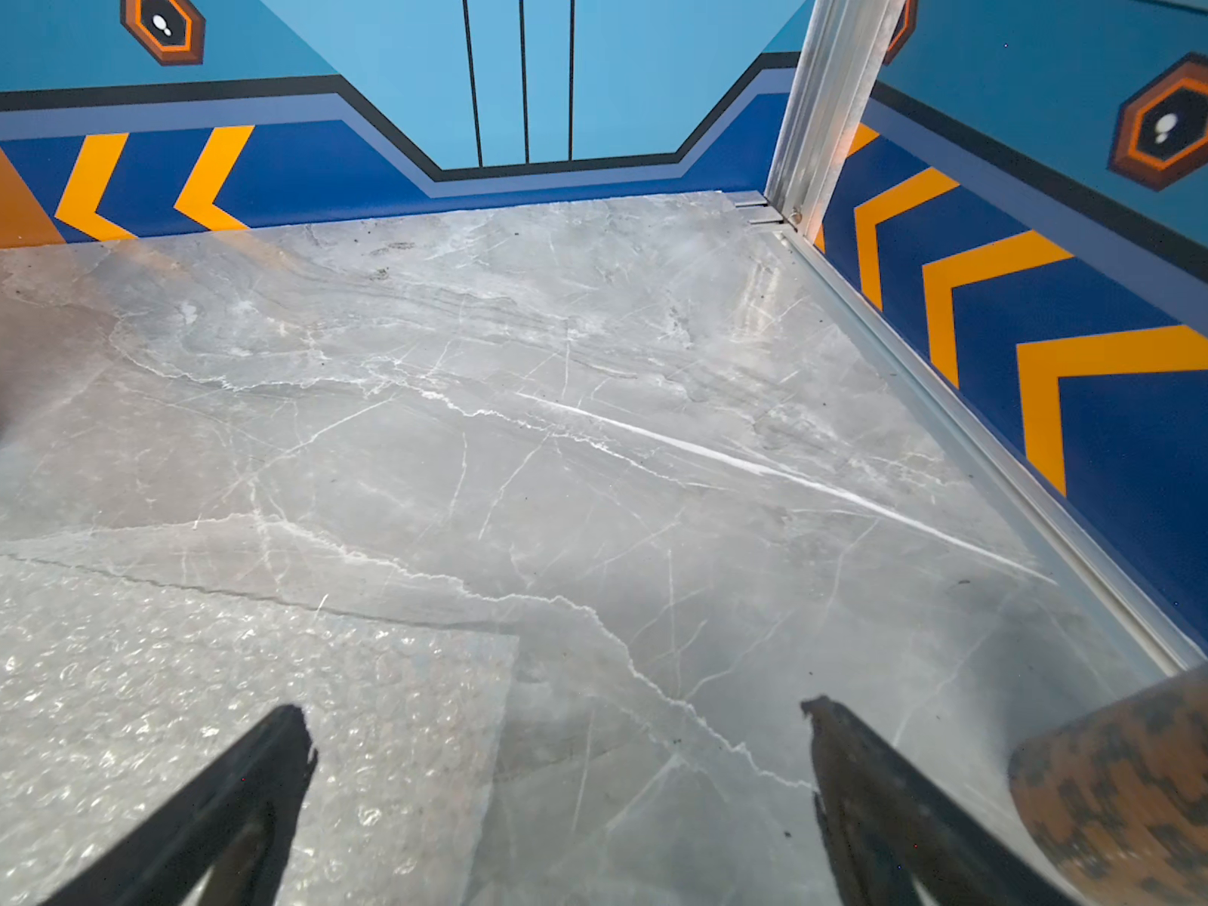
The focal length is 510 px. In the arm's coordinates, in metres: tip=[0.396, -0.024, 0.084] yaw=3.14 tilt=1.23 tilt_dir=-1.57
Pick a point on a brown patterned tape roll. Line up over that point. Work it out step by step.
Brown patterned tape roll: at (1154, 794)
Spot straight below the gripper: (561, 813)
Offset right in the picture ~ 0.135 m
Offset up in the picture ~ -0.002 m
Picture right, in the arm's axes = (cos(yaw), sin(yaw)) = (cos(3.14), sin(3.14)) = (-1.000, 0.002)
Picture up, in the arm's axes = (-sin(yaw), cos(yaw)) = (-0.002, -1.000)
Move = offset right * picture right + offset up * picture up = 0.135 * (-1.000, 0.002) + (-0.002) * (-0.002, -1.000) = (-0.135, 0.002) m
Goal = tip + move = (0.396, -0.024) + (-0.135, 0.002) = (0.261, -0.022) m
Distance to move = sqrt((-0.135)**2 + 0.002**2) = 0.135 m
Lined up before moving (within 0.02 m)? 0.135 >= 0.02, so no
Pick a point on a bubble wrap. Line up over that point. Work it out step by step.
Bubble wrap: at (52, 690)
Spot straight below the gripper: (561, 813)
Offset right in the picture ~ -0.168 m
Offset up in the picture ~ 0.030 m
Picture right, in the arm's axes = (cos(yaw), sin(yaw)) = (cos(3.14), sin(3.14)) = (-1.000, 0.002)
Picture up, in the arm's axes = (-sin(yaw), cos(yaw)) = (-0.002, -1.000)
Move = offset right * picture right + offset up * picture up = -0.168 * (-1.000, 0.002) + 0.030 * (-0.002, -1.000) = (0.168, -0.030) m
Goal = tip + move = (0.396, -0.024) + (0.168, -0.030) = (0.564, -0.054) m
Distance to move = sqrt(0.168**2 + (-0.030)**2) = 0.171 m
Lined up before moving (within 0.02 m)? 0.171 >= 0.02, so no
